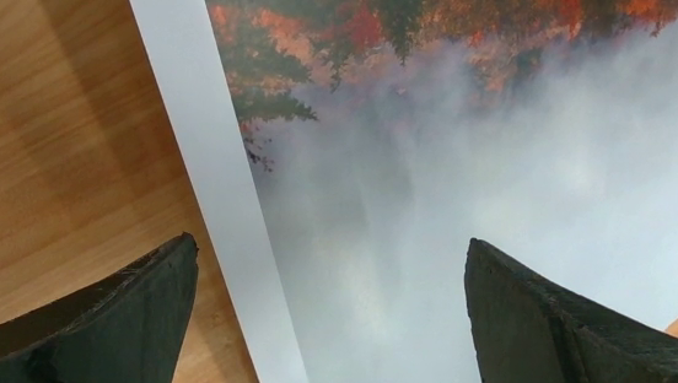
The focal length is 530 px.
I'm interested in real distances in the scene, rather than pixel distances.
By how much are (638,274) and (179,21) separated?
27.1 cm

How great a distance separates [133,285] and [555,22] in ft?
0.53

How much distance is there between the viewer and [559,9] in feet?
0.60

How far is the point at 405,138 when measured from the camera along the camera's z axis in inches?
6.66

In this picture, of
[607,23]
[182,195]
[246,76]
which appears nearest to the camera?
[246,76]

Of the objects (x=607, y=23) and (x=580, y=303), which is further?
(x=607, y=23)

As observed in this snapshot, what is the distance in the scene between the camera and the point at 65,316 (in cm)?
8.8

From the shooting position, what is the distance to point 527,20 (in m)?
0.18

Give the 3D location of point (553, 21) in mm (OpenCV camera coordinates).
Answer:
(74, -59, 184)

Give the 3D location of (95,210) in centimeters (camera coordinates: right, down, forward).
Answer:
(-7.1, 0.5, 15.3)

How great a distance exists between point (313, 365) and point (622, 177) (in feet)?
0.54

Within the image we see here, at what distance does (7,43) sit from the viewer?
132 mm

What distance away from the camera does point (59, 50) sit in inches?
5.41

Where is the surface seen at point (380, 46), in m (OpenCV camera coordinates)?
(0.012, -0.042, 0.152)

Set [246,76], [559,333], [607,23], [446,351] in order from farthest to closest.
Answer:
1. [446,351]
2. [607,23]
3. [246,76]
4. [559,333]

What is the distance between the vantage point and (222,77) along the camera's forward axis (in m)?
0.13

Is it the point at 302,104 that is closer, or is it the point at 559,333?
the point at 559,333

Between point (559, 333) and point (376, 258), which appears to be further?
point (376, 258)

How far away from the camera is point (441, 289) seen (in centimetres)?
20.7

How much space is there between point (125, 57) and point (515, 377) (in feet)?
0.41

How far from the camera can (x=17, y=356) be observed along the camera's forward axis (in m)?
0.07

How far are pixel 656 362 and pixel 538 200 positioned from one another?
15.6cm

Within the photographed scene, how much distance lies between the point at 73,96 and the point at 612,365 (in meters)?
0.14
